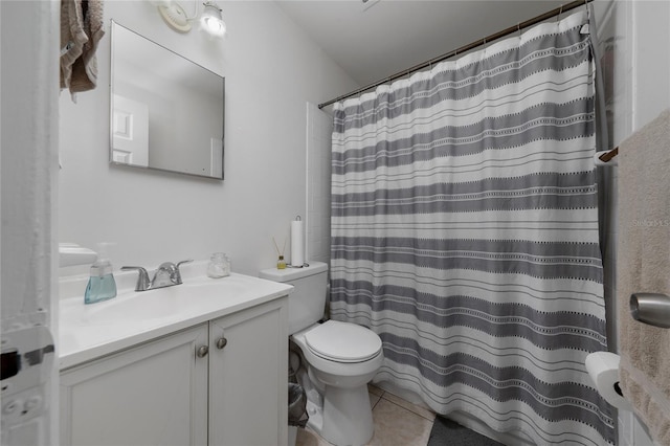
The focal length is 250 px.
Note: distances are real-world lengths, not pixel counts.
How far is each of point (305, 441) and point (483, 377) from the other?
92 cm

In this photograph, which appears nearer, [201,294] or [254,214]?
[201,294]

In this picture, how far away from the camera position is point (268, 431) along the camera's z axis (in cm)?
91

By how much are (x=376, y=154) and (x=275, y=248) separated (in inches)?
34.3

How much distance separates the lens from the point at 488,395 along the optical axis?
3.88 ft

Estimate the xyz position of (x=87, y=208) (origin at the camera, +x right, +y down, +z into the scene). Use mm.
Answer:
(-860, -49, 867)

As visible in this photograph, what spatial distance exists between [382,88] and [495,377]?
1672 mm

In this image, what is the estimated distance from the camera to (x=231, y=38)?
1.29m

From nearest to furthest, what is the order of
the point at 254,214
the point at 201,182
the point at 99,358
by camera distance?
1. the point at 99,358
2. the point at 201,182
3. the point at 254,214

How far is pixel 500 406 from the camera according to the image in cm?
114

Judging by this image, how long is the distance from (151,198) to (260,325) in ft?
2.24

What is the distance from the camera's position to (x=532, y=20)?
42.5 inches

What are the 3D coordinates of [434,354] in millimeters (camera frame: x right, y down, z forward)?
(530, 696, 1322)

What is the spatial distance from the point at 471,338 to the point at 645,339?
89 cm

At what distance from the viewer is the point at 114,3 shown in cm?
93

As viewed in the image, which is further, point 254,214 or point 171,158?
point 254,214

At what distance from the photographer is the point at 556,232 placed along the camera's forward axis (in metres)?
1.04

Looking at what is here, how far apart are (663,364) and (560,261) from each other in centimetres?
74

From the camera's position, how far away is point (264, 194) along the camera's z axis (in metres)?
1.46

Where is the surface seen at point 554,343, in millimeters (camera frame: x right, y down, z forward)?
(897, 494, 1021)

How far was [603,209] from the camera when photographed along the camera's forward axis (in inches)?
41.0

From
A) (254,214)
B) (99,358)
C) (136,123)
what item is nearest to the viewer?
(99,358)
